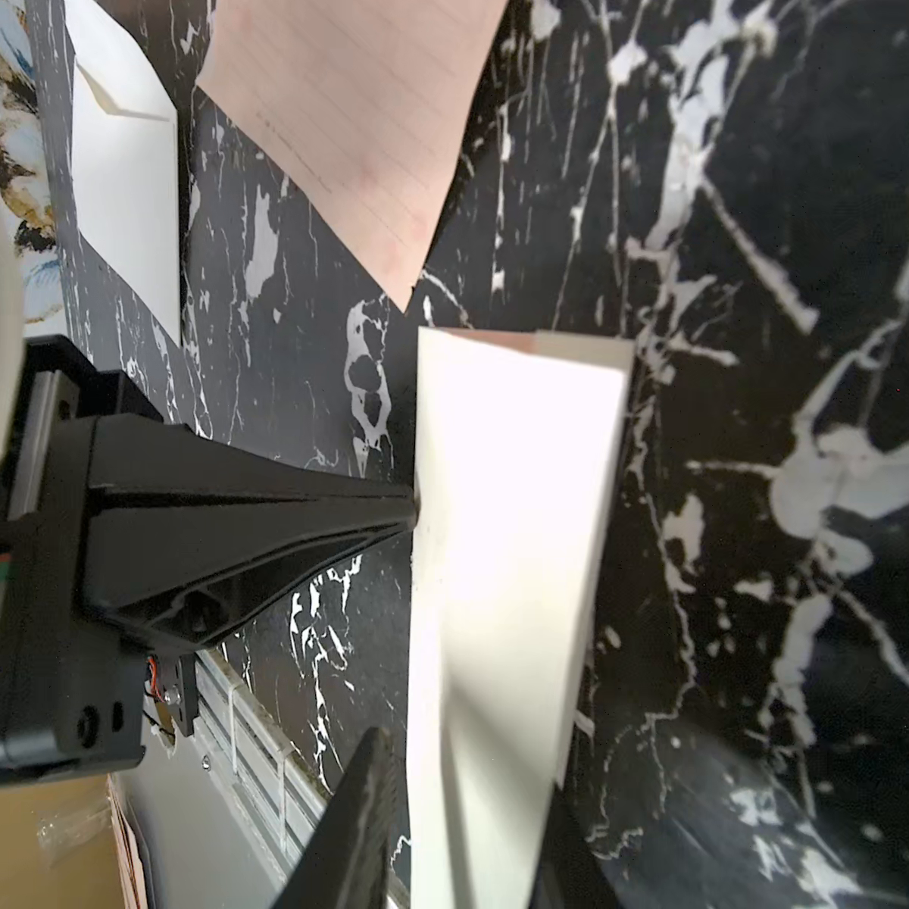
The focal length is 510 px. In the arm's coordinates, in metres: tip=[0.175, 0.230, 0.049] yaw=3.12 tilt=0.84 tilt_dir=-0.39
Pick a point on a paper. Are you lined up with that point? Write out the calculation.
Paper: at (341, 80)
Where the gripper would land if lowered vertically: (572, 662)
Gap right in the picture: about -0.086 m
Gap up in the picture: about 0.142 m
Picture right, in the arm's axes = (cos(yaw), sin(yaw)) = (cos(3.12), sin(3.12)) = (-1.000, 0.022)
Picture up, in the arm's axes = (-sin(yaw), cos(yaw)) = (-0.022, -1.000)
Move = gap right * picture right + gap up * picture up = -0.086 * (-1.000, 0.022) + 0.142 * (-0.022, -1.000) = (0.083, -0.144) m
New position = tip + move = (0.175, 0.230) + (0.083, -0.144) = (0.258, 0.086) m
Length of the move = sqrt(0.083^2 + (-0.144)^2) = 0.166 m
Lined up (within 0.02 m)? 0.166 >= 0.02, so no
